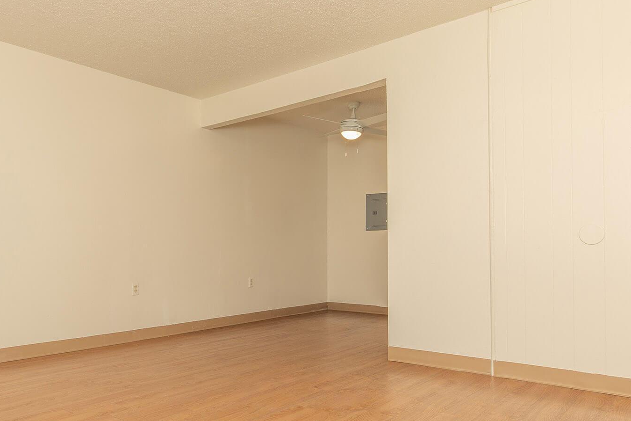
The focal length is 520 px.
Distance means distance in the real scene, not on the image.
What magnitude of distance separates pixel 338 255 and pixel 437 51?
4.18 metres

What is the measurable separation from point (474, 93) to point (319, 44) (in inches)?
53.3

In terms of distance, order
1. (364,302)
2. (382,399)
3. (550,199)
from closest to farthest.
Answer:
(382,399)
(550,199)
(364,302)

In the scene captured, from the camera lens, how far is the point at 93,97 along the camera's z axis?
497cm

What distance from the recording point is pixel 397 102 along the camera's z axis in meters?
4.65

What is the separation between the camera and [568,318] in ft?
12.4

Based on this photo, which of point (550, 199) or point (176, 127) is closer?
point (550, 199)

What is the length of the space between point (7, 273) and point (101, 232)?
1.04 m

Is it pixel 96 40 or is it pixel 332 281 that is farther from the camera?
pixel 332 281

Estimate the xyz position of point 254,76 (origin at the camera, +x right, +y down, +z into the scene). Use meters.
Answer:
(-0.66, -1.38, 5.45)

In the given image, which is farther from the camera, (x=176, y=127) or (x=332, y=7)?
(x=176, y=127)

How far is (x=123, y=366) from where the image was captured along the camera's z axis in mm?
3965

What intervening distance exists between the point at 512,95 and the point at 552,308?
1540mm

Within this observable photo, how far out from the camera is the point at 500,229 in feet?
13.4

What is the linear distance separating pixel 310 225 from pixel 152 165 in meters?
2.99

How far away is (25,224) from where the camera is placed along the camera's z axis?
14.0ft

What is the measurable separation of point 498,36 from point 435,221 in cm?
142

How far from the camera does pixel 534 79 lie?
13.3 feet

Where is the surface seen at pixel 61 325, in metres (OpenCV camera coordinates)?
(-2.37, 1.07, 4.47)

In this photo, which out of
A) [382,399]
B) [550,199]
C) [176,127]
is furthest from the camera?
[176,127]

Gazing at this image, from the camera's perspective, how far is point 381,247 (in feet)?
25.6

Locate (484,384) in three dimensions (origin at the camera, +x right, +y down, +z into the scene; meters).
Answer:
(1.13, 1.21, 3.73)

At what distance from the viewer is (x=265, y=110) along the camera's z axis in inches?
219
